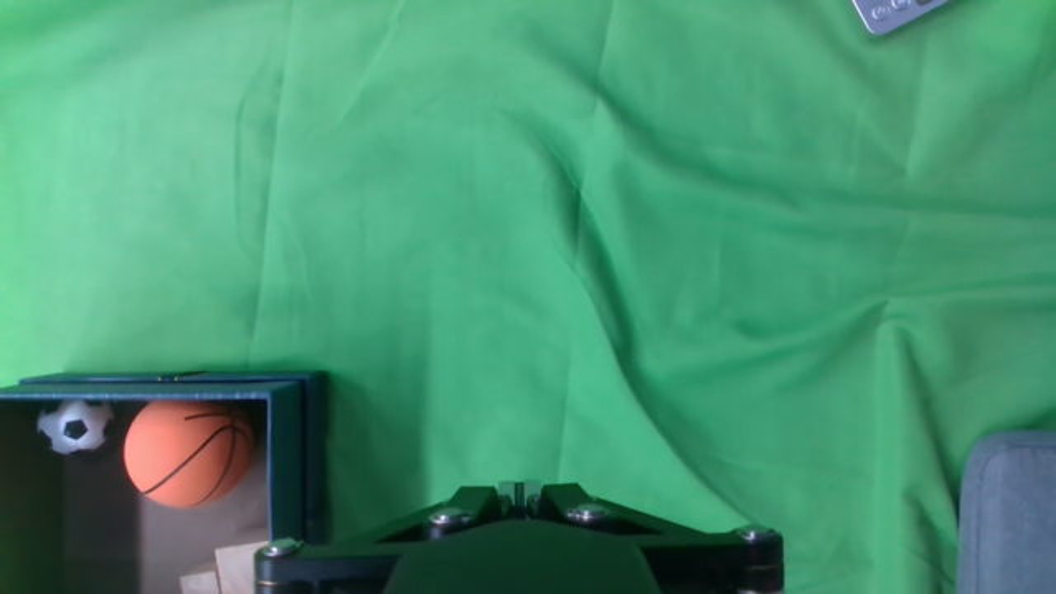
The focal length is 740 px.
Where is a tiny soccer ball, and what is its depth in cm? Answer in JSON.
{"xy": [73, 428], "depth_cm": 37.8}
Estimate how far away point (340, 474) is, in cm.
42.4
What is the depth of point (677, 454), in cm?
42.2
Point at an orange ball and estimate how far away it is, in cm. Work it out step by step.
Position in the image: (188, 452)
Opposite edges: (188, 401), (188, 507)
Apparent size = 507 - 401 = 106 px
Physical size ≈ 5.0 cm
Distance = focal length × physical size / apparent size = 740 × 5.0 / 106 = 34.9 cm
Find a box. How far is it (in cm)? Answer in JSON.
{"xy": [287, 479], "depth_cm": 35.5}
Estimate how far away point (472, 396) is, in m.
0.425
